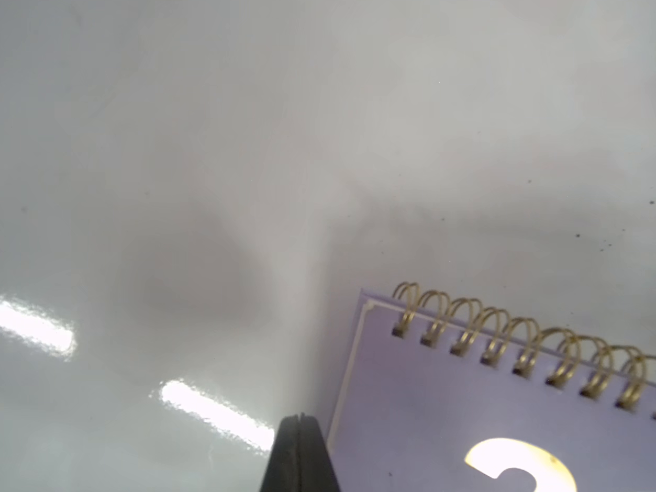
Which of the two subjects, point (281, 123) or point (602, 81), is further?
point (602, 81)

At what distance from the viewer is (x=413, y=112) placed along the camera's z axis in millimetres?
128

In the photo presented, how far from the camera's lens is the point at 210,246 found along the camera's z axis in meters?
0.11

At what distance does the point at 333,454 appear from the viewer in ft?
0.32

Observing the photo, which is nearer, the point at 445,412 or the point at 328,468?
the point at 328,468

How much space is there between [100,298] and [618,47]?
8.60 inches

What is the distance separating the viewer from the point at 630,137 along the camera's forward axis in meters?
0.17

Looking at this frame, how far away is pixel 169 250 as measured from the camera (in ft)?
0.33

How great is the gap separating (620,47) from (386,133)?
4.60 inches

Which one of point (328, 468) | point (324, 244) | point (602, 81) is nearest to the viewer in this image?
point (328, 468)

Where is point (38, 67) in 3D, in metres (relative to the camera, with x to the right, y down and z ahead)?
(-0.072, -0.042, 0.081)

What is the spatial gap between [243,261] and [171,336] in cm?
3.0

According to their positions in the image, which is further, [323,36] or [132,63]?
[323,36]

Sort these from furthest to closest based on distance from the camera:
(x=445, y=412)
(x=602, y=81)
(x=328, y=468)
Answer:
1. (x=602, y=81)
2. (x=445, y=412)
3. (x=328, y=468)

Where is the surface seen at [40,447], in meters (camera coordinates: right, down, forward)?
(-0.082, 0.054, 0.095)

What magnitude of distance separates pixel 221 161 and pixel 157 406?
2.88 inches

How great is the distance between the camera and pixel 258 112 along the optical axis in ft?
0.35

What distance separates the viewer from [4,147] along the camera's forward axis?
0.267 ft

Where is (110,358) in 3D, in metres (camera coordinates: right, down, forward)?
(-0.064, 0.031, 0.098)

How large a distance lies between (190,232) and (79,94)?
4.4 centimetres

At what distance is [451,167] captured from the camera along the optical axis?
139 mm

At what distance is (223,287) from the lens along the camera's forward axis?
109mm
